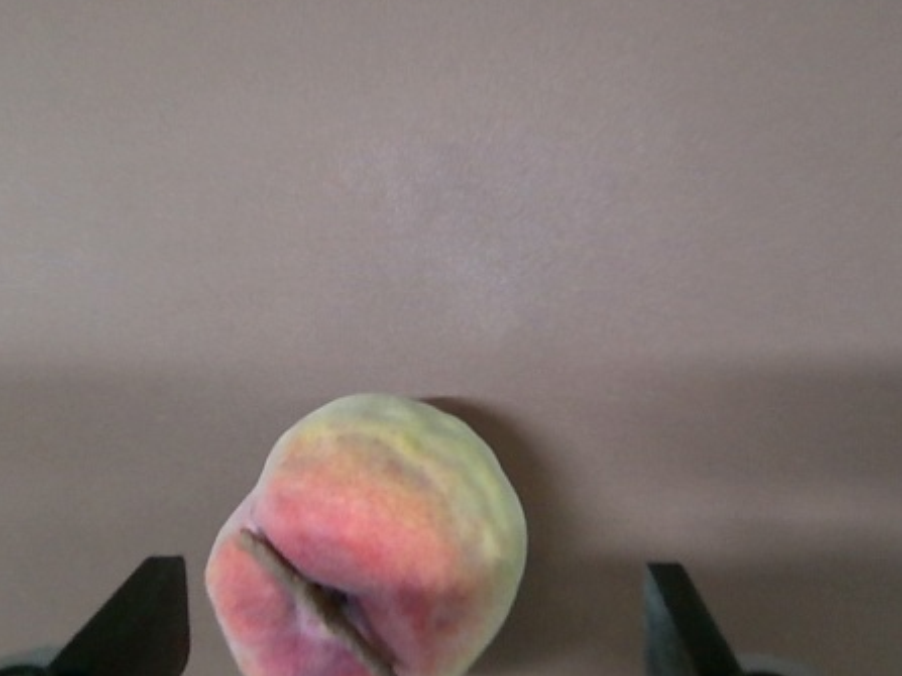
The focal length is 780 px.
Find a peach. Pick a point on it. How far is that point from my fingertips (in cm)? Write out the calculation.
Where the fingertips would meet: pixel (421, 580), depth ≈ 16.4 cm
Peach: pixel (362, 576), depth ≈ 17.3 cm
Ahead = object depth − fingertip depth = 17.3 − 16.4 = 0.9 cm
Right of the fingertips ≈ -1.4 cm
Down from the fingertips ≈ 0.2 cm
Straight-line distance = √(ahead² + right² + down²) = √(0.9² + (-1.4)² + 0.2²) = 1.7 cm
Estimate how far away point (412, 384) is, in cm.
24.1
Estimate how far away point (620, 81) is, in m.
0.222
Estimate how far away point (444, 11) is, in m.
0.237
